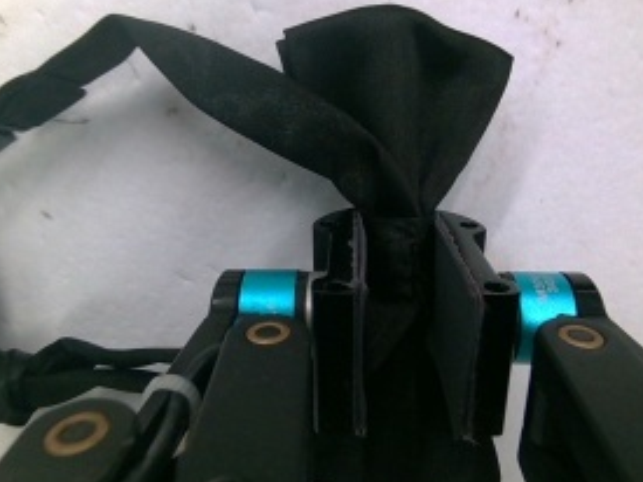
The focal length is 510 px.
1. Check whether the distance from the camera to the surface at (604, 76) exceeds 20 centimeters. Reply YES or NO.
NO
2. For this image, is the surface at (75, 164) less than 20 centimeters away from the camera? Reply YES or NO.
YES
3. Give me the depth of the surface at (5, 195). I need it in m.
0.116 meters
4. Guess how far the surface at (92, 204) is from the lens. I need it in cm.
11.6 centimeters
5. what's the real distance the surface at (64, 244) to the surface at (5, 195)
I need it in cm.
1.7 centimeters
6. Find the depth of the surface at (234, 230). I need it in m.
0.116 meters
